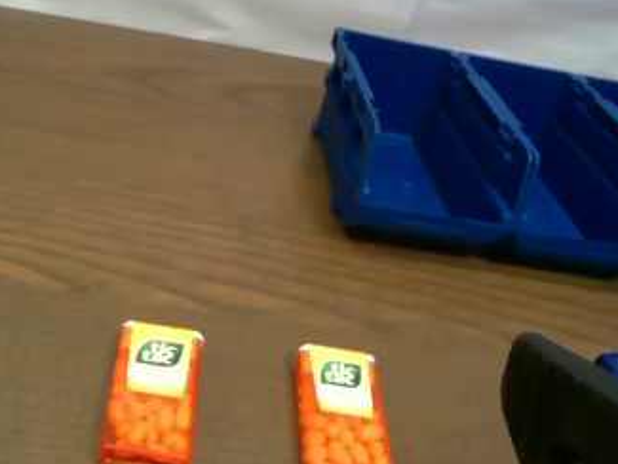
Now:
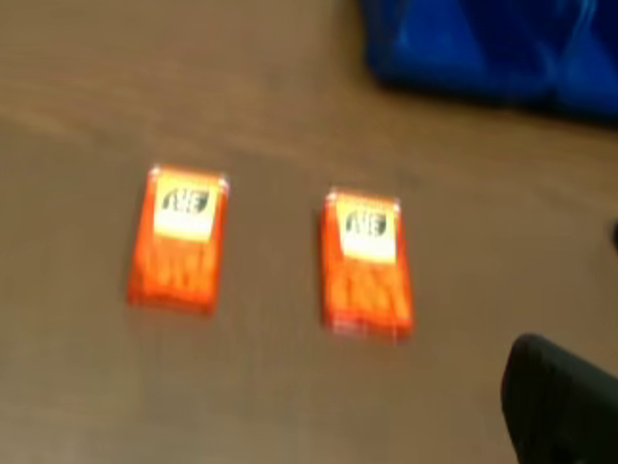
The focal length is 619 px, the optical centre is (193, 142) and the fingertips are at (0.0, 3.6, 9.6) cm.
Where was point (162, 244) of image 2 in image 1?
[135, 400]
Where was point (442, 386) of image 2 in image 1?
out of view
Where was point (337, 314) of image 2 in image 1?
out of view
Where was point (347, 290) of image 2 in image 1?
[325, 446]
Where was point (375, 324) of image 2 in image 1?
out of view
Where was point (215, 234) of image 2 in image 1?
[190, 389]
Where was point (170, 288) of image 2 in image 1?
[143, 447]
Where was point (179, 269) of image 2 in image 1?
[153, 426]
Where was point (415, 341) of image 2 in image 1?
out of view
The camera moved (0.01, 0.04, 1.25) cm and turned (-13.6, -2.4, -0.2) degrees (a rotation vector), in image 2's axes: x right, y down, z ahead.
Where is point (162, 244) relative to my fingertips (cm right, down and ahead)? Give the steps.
Same point in image 1: (135, 400)
Lens distortion: small
Without the rotation = (135, 400) rotated by (13.6, 2.4, 0.2) degrees = (164, 240)
Disparity in y = 240 - 244 = -4 px, too small to triangulate
Depth: about 26.9 cm
Right of the camera = (x - centre x) * depth / focal length = (162 - 193) * 26.9 / 619 = -1.3 cm
Down from the camera = (y - centre y) * depth / focal length = (244 - 142) * 26.9 / 619 = 4.4 cm
From the fingertips = (right, down, depth) - fingertips = (-1.3, 4.4, 26.9) - (0.0, 3.6, 9.6) = (-1.3, 0.8, 17.3) cm
Is that point where the fingertips would close? no
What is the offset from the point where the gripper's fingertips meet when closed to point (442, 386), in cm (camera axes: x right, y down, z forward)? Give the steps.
Same point in image 1: out of view, so can't triangulate
Depth: about 25.4 cm
Right of the camera = (x - centre x) * depth / focal length = (442 - 193) * 25.4 / 619 = 10.2 cm
Down from the camera = (y - centre y) * depth / focal length = (386 - 142) * 25.4 / 619 = 10.0 cm
From the fingertips = (right, down, depth) - fingertips = (10.2, 10.0, 25.4) - (0.0, 3.6, 9.6) = (10.2, 6.4, 15.8) cm
Is that point where the fingertips would close? no
